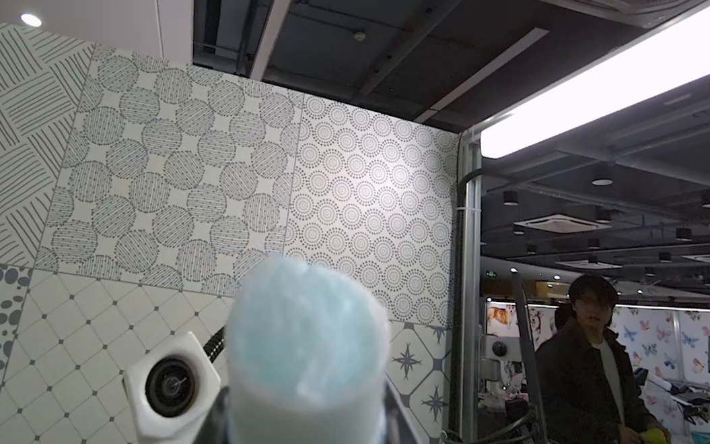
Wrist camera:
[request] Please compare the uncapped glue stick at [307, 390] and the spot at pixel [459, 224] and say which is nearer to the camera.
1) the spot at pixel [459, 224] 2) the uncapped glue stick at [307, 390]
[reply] 2)
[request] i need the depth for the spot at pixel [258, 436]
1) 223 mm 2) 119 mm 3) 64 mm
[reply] 3)
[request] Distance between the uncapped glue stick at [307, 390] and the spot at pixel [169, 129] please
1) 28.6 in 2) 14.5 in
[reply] 1)
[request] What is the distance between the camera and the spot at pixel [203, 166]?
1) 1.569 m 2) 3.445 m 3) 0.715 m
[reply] 3)
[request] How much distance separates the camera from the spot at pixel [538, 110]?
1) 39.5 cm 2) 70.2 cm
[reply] 2)
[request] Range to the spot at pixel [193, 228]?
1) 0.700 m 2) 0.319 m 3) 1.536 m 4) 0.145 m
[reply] 1)
